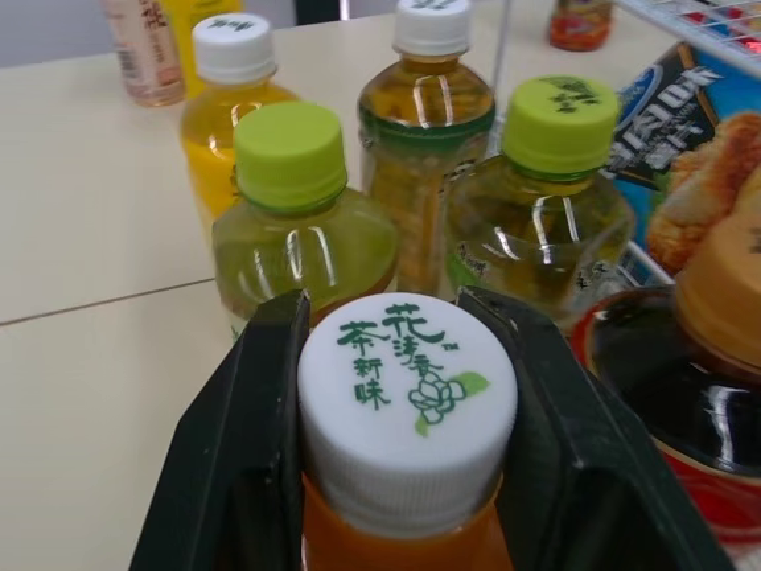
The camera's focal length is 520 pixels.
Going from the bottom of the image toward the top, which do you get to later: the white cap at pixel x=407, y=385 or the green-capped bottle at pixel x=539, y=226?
the green-capped bottle
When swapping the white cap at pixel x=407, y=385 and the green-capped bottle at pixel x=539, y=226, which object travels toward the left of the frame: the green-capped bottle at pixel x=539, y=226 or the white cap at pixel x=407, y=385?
the green-capped bottle
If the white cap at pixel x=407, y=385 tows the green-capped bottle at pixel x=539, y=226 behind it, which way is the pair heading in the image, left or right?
left
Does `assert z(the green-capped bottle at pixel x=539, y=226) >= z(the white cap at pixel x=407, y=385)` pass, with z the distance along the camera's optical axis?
yes
